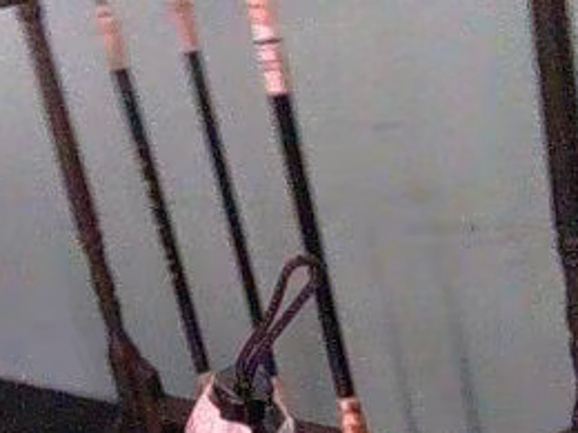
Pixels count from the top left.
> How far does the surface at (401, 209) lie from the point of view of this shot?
~19.8 inches
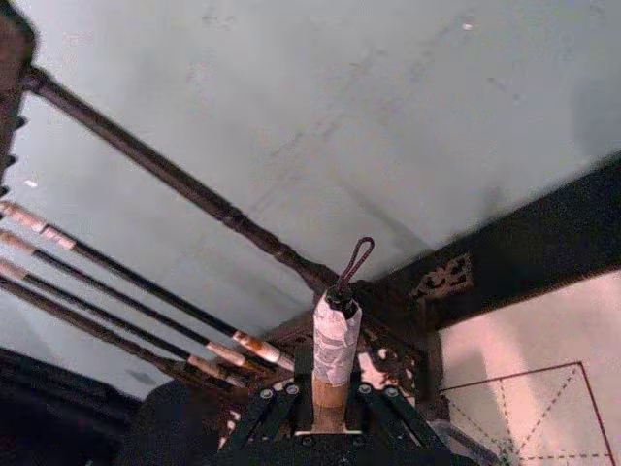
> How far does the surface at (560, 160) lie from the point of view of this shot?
~11.8 inches
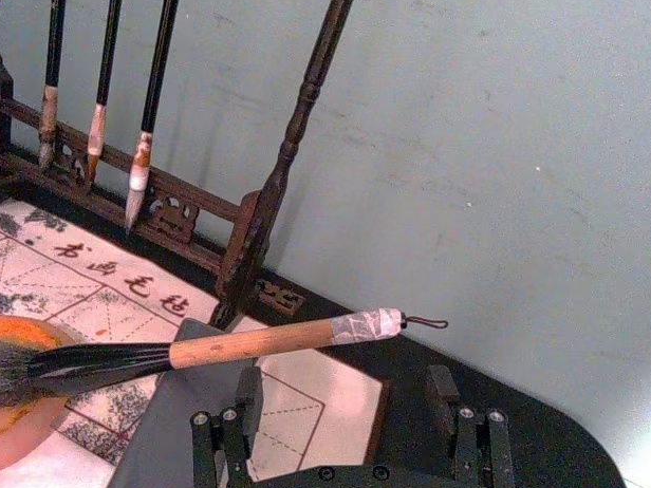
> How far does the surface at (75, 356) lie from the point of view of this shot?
~8.1 inches
